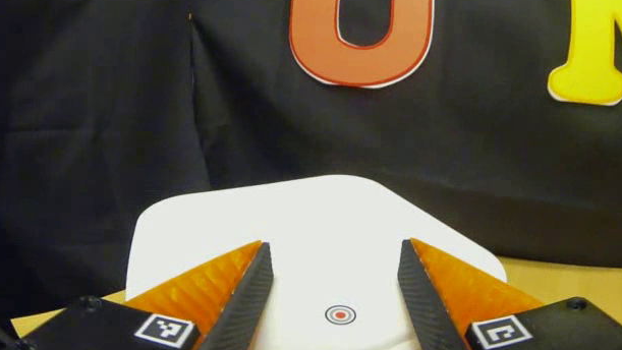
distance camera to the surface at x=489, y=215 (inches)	18.4
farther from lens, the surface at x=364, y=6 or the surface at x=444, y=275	surface at x=364, y=6
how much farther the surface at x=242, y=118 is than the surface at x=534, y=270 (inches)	9.3
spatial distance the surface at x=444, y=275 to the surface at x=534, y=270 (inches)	19.6
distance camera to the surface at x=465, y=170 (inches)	17.9
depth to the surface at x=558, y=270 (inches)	17.2
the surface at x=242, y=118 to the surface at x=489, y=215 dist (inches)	21.0
